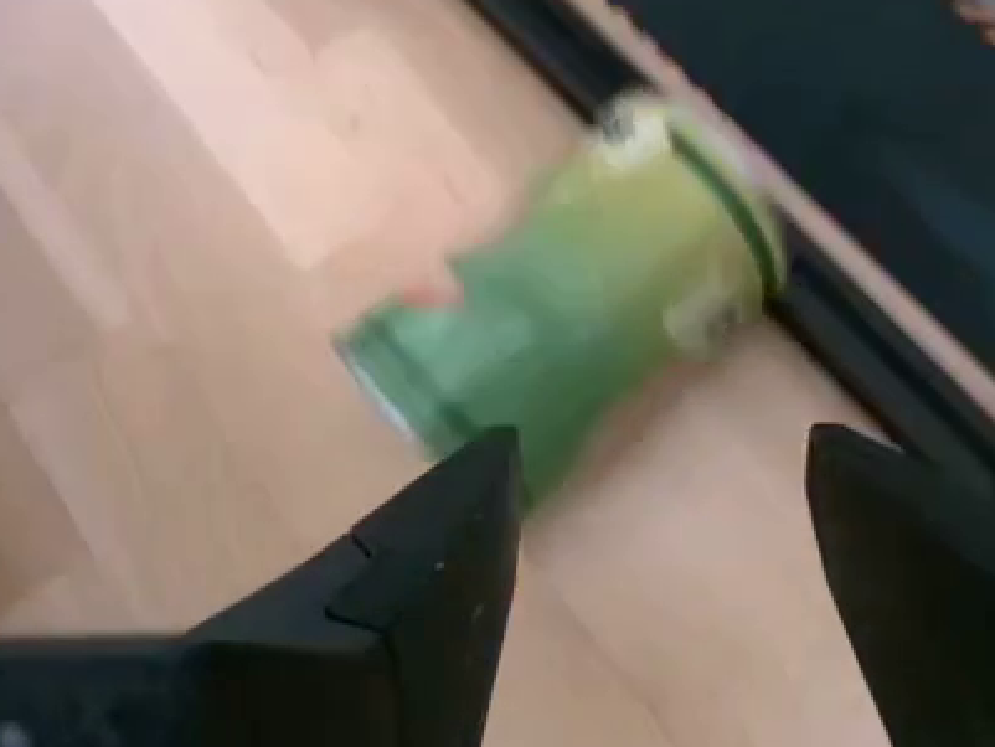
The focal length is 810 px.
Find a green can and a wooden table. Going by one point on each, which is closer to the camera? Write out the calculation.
Green can: at (566, 296), depth ~ 17.7 cm
Wooden table: at (33, 308), depth ~ 23.7 cm
Compare the depths: 17.7 < 23.7
Answer: green can
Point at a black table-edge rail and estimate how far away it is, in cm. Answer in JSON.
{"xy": [901, 395], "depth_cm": 21.4}
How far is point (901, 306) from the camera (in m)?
0.22
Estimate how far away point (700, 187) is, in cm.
18.7
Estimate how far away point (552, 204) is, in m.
0.19
